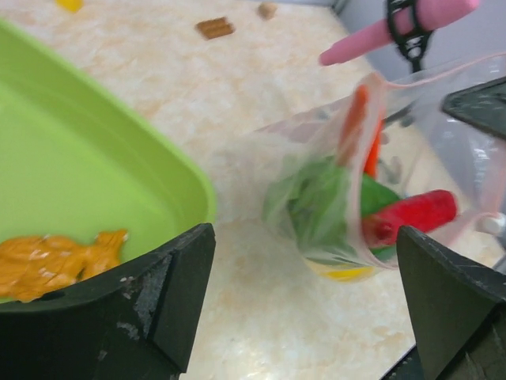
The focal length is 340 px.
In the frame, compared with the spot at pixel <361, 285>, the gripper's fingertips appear higher.
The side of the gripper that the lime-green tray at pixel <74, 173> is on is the left.
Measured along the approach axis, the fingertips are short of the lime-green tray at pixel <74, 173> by 0.174 meters.
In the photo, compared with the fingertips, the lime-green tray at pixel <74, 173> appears higher.
